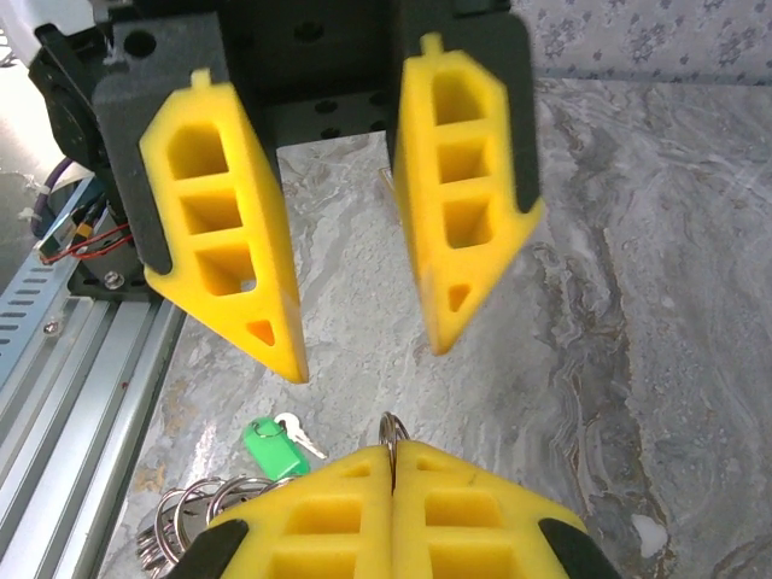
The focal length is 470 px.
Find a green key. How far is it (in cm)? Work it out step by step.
Pixel: (278, 455)
Edges: (258, 462), (289, 440)
Span in the image = √((289 − 258)² + (462 − 440)²) = 38 px
Real span ≈ 2.1 cm
Depth = focal length × real span / span in the image = 470 × 2.1 / 38 = 26.0 cm
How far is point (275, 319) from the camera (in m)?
0.097
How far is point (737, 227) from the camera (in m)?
0.423
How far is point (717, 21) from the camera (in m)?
0.582
